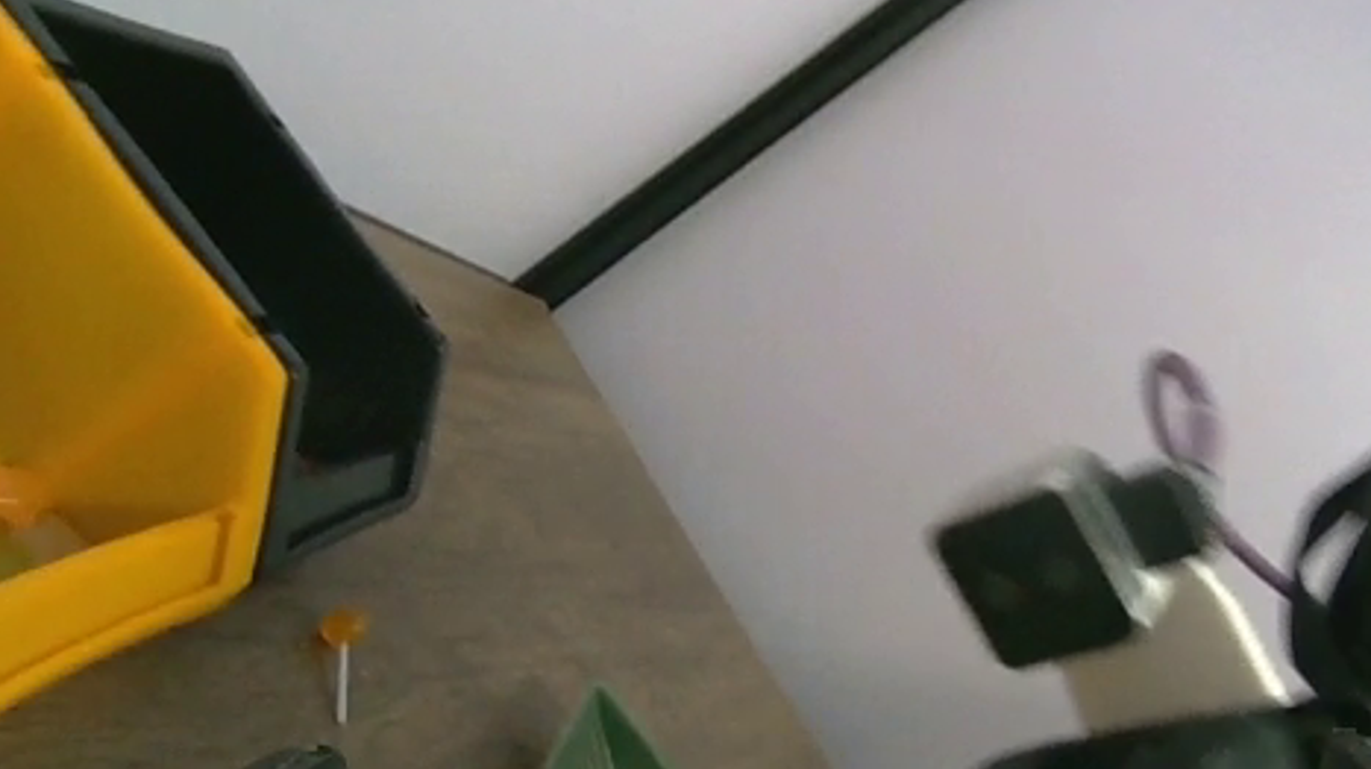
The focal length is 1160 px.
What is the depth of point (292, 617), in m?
0.39
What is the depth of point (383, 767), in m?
0.38
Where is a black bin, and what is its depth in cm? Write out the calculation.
Position in the image: (174, 104)
Edges: (152, 28), (381, 518)
Size in pixels = sqrt((381 - 152)^2 + (518 - 28)^2) = 541 px
Physical size: about 18.4 cm
Distance from the camera = focal length * physical size / size in pixels = 1160 * 18.4 / 541 = 39.5 cm
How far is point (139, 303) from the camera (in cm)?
31.1
